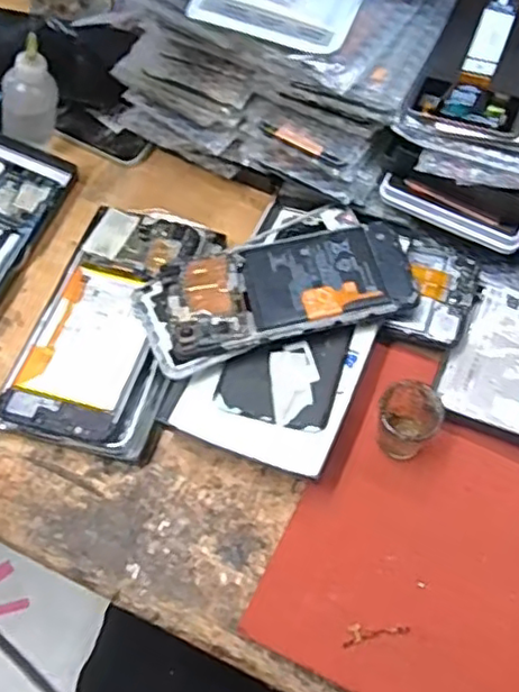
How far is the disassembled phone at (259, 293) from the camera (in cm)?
44.0
